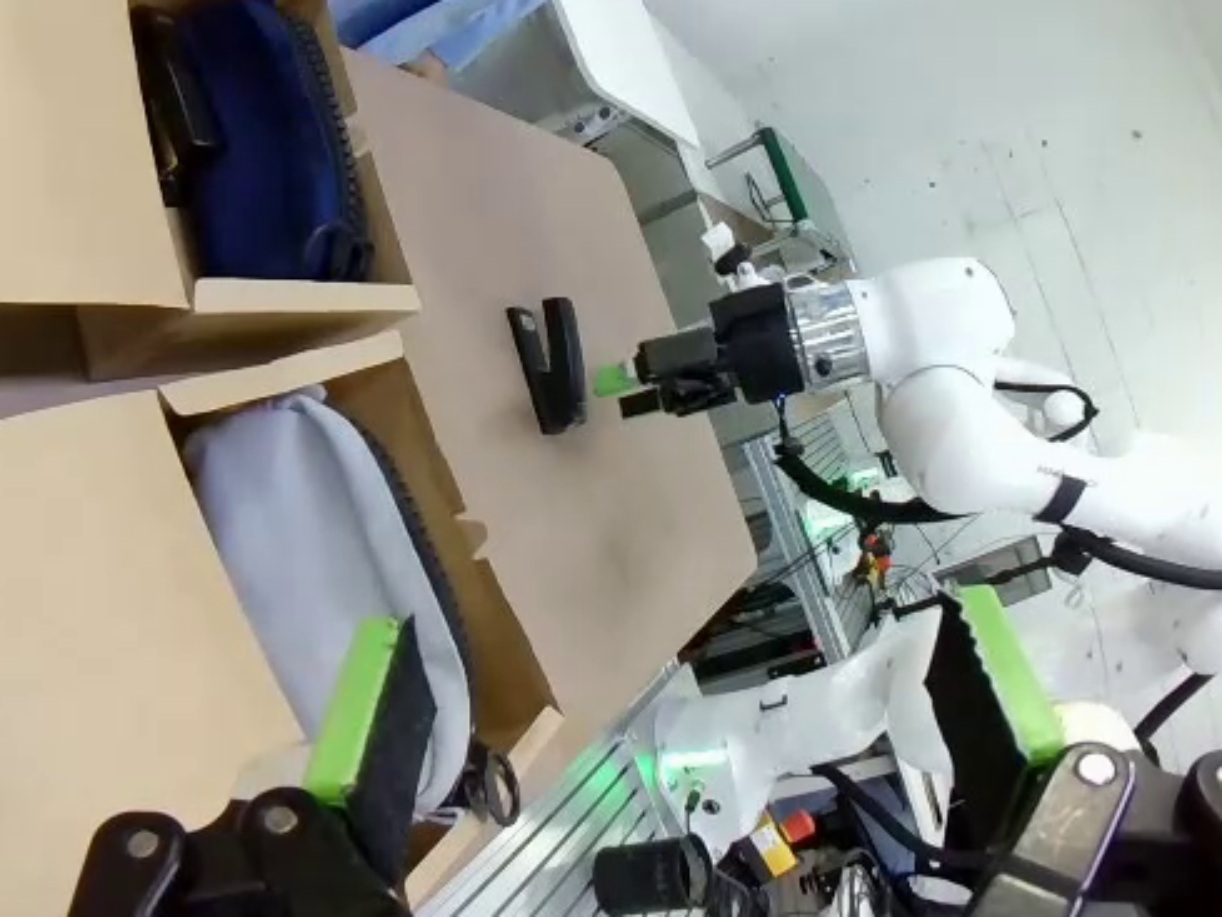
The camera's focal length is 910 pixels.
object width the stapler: 2.2 in
